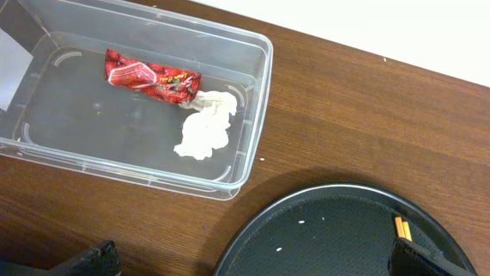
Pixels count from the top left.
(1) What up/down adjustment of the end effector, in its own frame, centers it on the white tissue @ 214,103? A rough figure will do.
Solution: Down 3 centimetres
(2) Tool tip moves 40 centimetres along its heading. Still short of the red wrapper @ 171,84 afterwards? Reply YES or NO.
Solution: NO
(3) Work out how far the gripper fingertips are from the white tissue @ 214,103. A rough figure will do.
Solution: 30 centimetres
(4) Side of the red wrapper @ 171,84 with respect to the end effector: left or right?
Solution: Left
